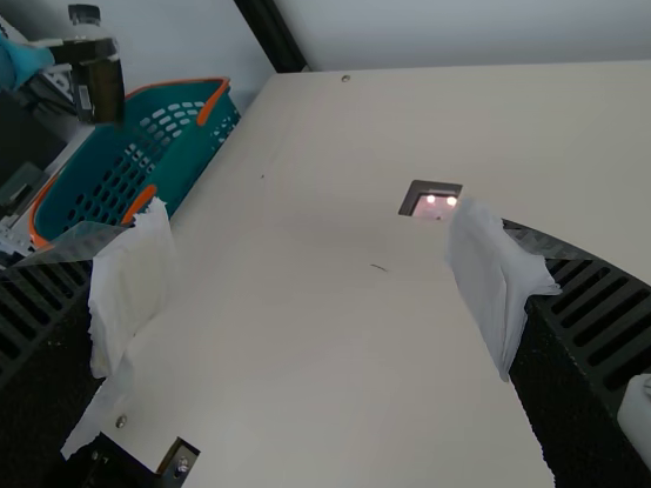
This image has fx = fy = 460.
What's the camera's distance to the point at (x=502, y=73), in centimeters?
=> 57.6 cm from the camera.
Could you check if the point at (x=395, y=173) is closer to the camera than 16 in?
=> No
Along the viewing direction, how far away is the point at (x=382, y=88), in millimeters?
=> I'd estimate 661 mm.
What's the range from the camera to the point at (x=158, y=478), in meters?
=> About 0.476 m from the camera.
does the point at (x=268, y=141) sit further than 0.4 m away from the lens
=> Yes
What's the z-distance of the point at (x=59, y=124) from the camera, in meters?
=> Looks like 1.264 m.
